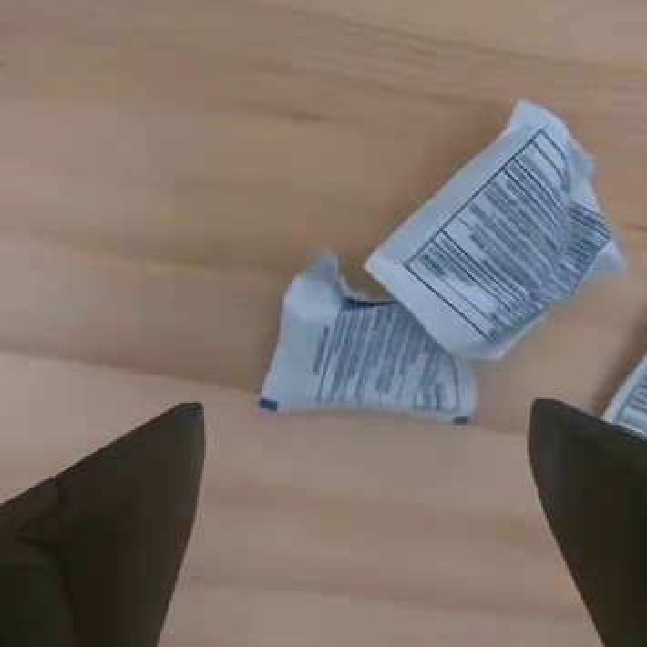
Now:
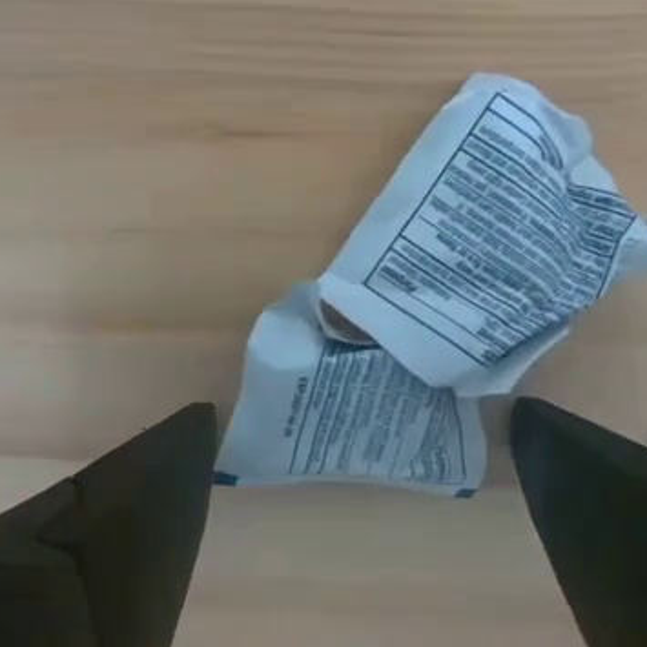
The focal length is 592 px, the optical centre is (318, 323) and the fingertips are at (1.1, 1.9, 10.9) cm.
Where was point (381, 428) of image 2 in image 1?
[388, 366]
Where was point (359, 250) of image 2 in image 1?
[406, 238]
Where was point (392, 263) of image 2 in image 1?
[431, 252]
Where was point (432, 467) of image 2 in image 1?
[431, 398]
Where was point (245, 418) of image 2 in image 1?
[282, 358]
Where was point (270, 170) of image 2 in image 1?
[324, 152]
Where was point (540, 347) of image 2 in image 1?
[526, 326]
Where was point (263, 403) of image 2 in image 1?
[295, 347]
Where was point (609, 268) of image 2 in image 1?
[584, 273]
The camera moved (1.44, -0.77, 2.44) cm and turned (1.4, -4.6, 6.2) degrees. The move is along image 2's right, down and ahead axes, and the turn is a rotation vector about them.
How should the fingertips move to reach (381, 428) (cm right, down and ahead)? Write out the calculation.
Match in image 1: (388, 366)
Lens distortion: small
With the camera's turn undone = (388, 366) rotated by (-1.4, 4.6, -6.2) degrees = (442, 371)
Parallax in x = 442 - 381 = 61 px
Pixels from centre = 442 - 318 = 124 px
Depth = (focal length * move right - pixels from centre * move ahead) / parallax = (592 * 1.44 - 124 * 2.44) / 61 = (852.48 - 302.56) / 61 = 549.92 / 61 = 9.0 cm
Right of the camera = (x - centre x) * depth / focal length = (381 - 318) * 9.0 / 592 = 1.0 cm
Down from the camera = (y - centre y) * depth / focal length = (428 - 323) * 9.0 / 592 = 1.6 cm
From the fingertips = (right, down, depth) - fingertips = (1.0, 1.6, 9.0) - (1.1, 1.9, 10.9) = (-0.1, -0.3, -1.9) cm
Is that point where the fingertips would close? yes
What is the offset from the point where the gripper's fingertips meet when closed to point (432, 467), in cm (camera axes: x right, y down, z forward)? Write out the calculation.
Match in image 1: (431, 398)
Lens distortion: small
With the camera's turn undone = (431, 398) rotated by (-1.4, 4.6, -6.2) degrees = (490, 399)
Parallax in y = 399 - 467 = -68 px
Pixels from centre = 399 - 323 = 76 px
Depth = (focal length * move down - pixels from centre * move ahead) / parallax = (592 * (-0.77) - 76 * 2.44) / (-68) = (-455.84 - 185.44) / (-68) = -641.28 / (-68) = 9.4 cm
Right of the camera = (x - centre x) * depth / focal length = (432 - 318) * 9.4 / 592 = 1.8 cm
Down from the camera = (y - centre y) * depth / focal length = (467 - 323) * 9.4 / 592 = 2.3 cm
From the fingertips = (right, down, depth) - fingertips = (1.8, 2.3, 9.4) - (1.1, 1.9, 10.9) = (0.7, 0.4, -1.5) cm
Is that point where the fingertips would close? yes
